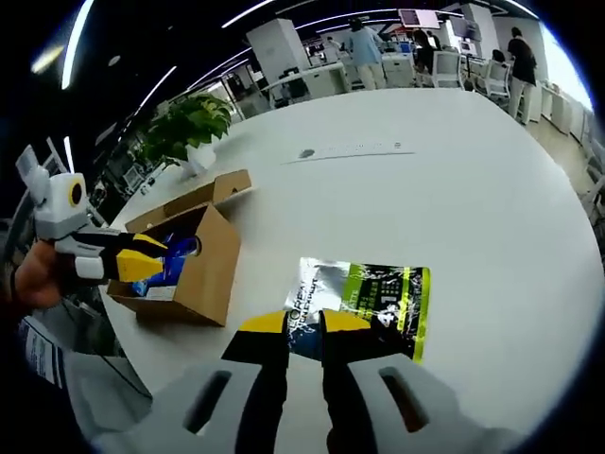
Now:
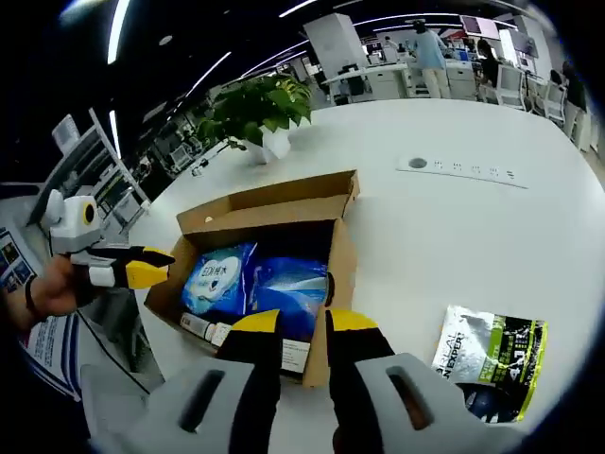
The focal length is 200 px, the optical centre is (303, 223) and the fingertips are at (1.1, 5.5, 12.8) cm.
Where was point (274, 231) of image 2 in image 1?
[180, 221]
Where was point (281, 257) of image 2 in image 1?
[187, 238]
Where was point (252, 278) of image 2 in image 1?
[171, 256]
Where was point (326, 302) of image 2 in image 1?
[194, 257]
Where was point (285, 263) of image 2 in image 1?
[189, 242]
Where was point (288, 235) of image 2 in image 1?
[189, 223]
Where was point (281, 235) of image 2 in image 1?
[185, 224]
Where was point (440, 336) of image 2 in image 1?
[295, 282]
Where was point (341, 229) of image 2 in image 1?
[211, 211]
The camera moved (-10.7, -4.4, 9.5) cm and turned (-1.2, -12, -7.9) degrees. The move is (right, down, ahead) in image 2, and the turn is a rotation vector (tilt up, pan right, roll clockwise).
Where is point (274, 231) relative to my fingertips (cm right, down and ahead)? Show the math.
Same point in image 1: (180, 221)
Lens distortion: too large to triangulate
Depth: about 23.4 cm
Right of the camera = (x - centre x) * depth / focal length = (274 - 303) * 23.4 / 200 = -3.4 cm
Down from the camera = (y - centre y) * depth / focal length = (231 - 223) * 23.4 / 200 = 0.9 cm
Offset = (right, down, depth) - fingertips = (-3.4, 0.9, 23.4) - (1.1, 5.5, 12.8) = (-4.5, -4.6, 10.6) cm
If I closed now, would that point be between the fingertips? no
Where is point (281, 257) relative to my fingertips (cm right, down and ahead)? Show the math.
Same point in image 1: (187, 238)
Lens distortion: too large to triangulate
Depth: about 23.4 cm
Right of the camera = (x - centre x) * depth / focal length = (281 - 303) * 23.4 / 200 = -2.6 cm
Down from the camera = (y - centre y) * depth / focal length = (257 - 223) * 23.4 / 200 = 4.0 cm
Offset = (right, down, depth) - fingertips = (-2.6, 4.0, 23.4) - (1.1, 5.5, 12.8) = (-3.7, -1.5, 10.6) cm
If I closed now, would that point be between the fingertips? no
